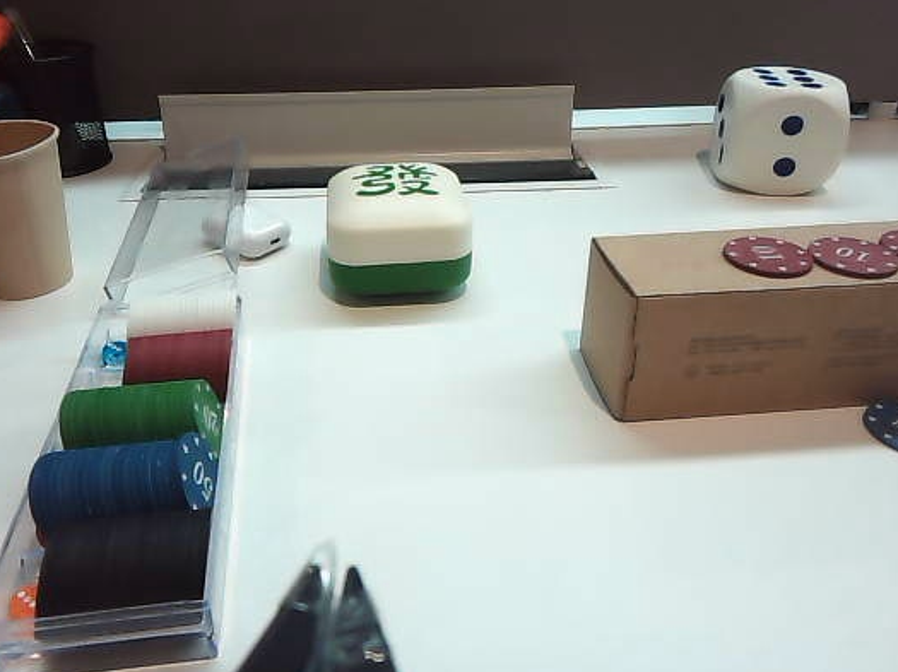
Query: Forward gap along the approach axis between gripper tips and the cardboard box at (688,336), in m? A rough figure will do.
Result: 0.23
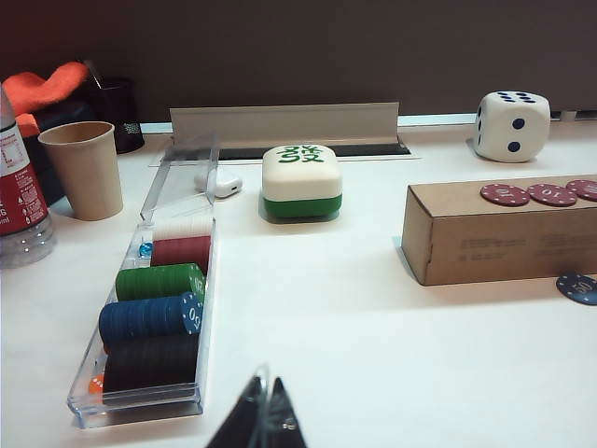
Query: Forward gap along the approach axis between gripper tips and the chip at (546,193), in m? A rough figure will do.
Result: 0.27
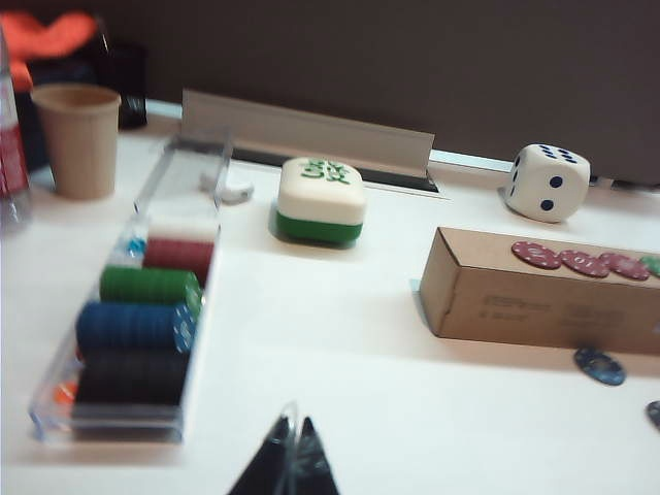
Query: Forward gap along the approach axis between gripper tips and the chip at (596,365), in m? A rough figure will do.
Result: 0.22
